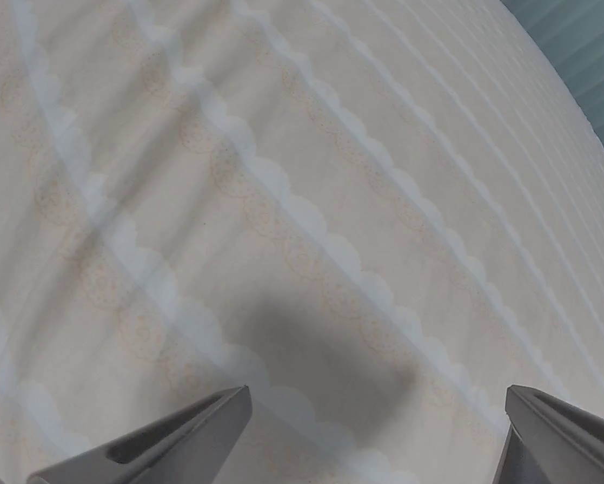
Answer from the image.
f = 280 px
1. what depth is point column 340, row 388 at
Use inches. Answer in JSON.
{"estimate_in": 5.1}
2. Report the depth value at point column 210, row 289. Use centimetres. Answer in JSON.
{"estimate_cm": 12.5}
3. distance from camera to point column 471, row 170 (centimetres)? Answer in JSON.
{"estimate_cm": 21.9}
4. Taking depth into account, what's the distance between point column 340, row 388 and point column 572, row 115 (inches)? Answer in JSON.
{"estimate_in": 37.4}
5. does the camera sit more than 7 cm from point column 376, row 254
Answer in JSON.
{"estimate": true}
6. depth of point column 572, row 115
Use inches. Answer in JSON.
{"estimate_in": 20.6}
